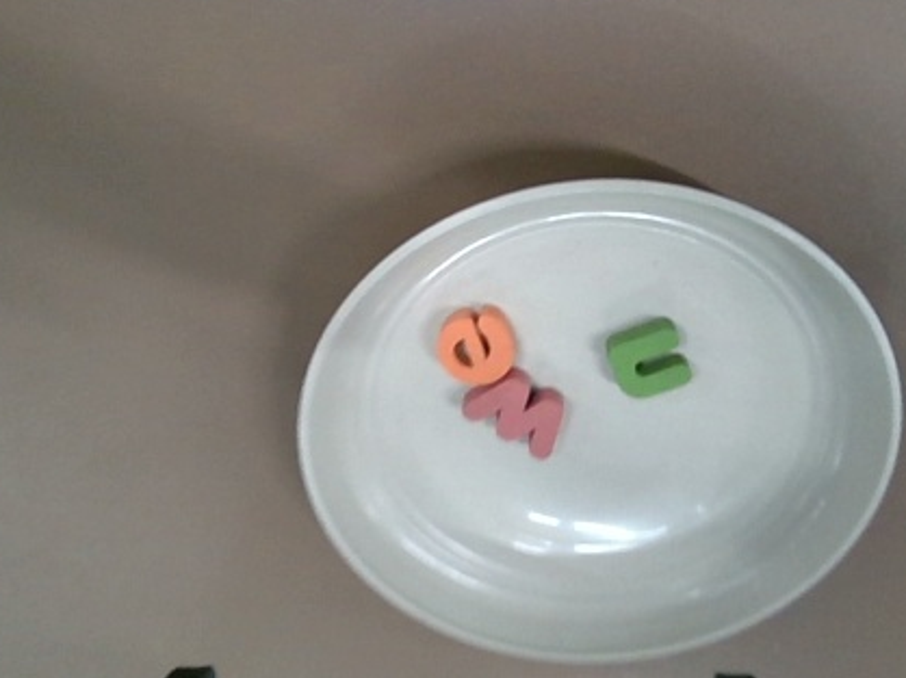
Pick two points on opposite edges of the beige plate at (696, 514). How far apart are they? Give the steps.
Real size ≈ 19.5 cm
Edges: (298, 421), (902, 421)
Size in pixels = 902 - 298 = 604 px
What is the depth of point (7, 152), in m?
0.251
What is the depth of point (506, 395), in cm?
28.4
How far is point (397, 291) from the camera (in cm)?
26.0
